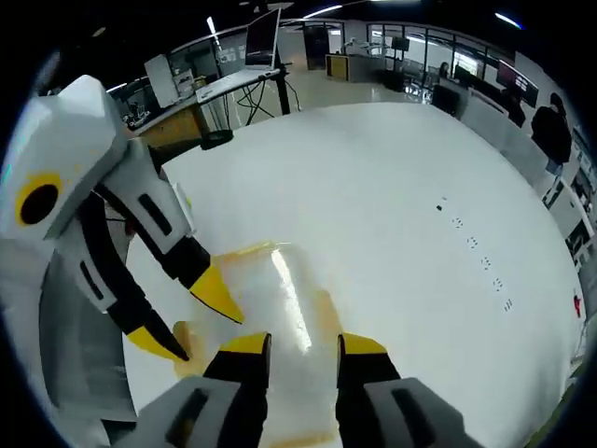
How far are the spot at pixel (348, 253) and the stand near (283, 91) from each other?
75.1 cm
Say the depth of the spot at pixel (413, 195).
29.4 cm
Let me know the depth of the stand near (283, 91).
64.4 cm
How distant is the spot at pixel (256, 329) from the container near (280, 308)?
3.9 cm
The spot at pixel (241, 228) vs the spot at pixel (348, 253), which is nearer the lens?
The spot at pixel (348, 253)
